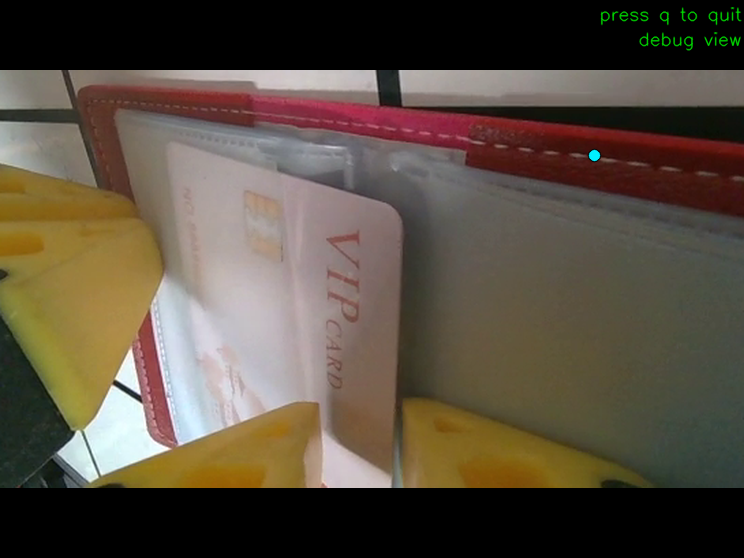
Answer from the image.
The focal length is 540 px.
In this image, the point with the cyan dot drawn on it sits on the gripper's right.
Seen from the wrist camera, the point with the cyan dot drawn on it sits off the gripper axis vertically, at 2.1 inches up.
